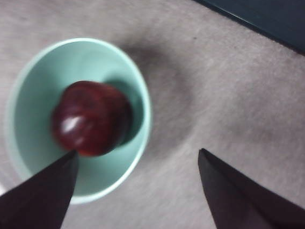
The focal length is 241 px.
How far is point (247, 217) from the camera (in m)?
0.077
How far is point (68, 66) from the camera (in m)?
0.218
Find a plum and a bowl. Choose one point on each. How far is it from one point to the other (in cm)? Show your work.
Plum: at (91, 117), depth ≈ 17.4 cm
Bowl: at (25, 94), depth ≈ 20.9 cm
Gap in the image plane ≈ 6.6 cm
Depth gap = 20.9 − 17.4 = 3.5 cm
Total distance = √(gap in the image plane² + depth gap²) = √(6.6² + 3.5²) = 7.5 cm
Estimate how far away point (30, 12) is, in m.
0.275
